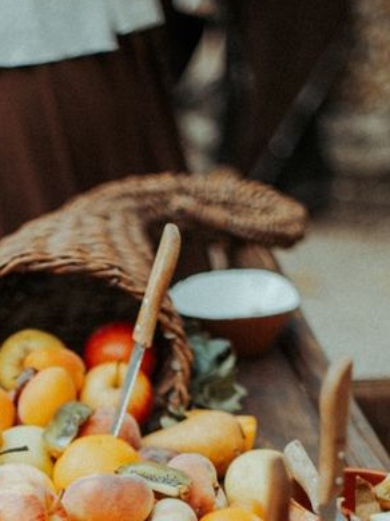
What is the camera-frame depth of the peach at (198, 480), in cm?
110.5
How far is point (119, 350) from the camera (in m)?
1.39
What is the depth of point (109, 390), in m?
1.31
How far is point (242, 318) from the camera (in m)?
1.68
